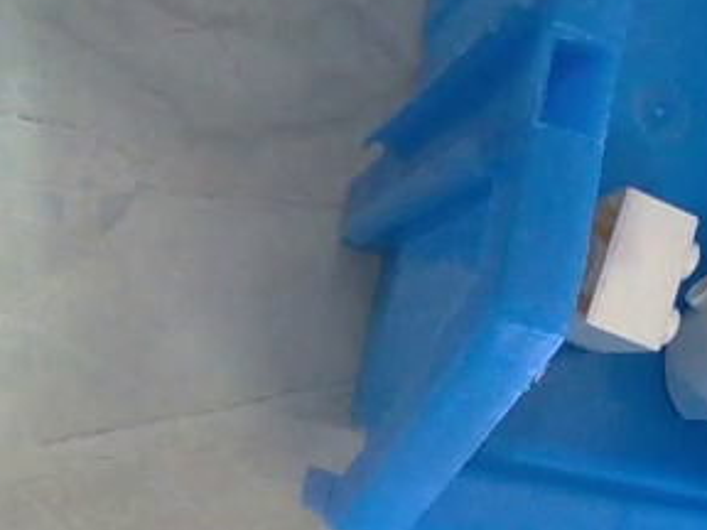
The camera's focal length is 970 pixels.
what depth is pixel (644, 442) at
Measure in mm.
238 millimetres
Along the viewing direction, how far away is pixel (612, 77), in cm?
12.2 centimetres
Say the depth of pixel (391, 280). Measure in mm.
214 millimetres
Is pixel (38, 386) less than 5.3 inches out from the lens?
no
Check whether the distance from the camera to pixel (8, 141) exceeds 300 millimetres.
no
